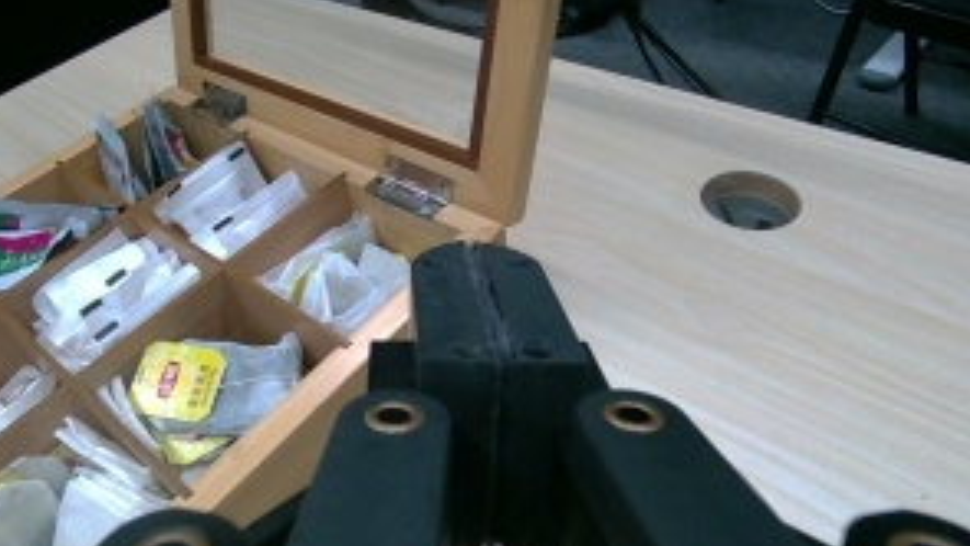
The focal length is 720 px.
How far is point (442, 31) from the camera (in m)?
0.289
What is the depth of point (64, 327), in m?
0.288
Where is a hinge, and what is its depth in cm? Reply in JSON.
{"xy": [415, 189], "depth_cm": 30.8}
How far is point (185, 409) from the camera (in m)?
0.255
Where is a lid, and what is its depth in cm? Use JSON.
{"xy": [425, 44], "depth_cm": 30.2}
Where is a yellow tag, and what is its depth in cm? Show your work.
Position in the image: (179, 376)
Opposite edges: (134, 374), (215, 390)
Size in pixels = √((215 - 134)² + (390 - 374)²) = 83 px
True size ≈ 3.1 cm
Depth = focal length · true size / size in pixels = 720 · 3.1 / 83 = 26.9 cm
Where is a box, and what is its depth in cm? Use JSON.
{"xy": [274, 44], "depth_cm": 35.3}
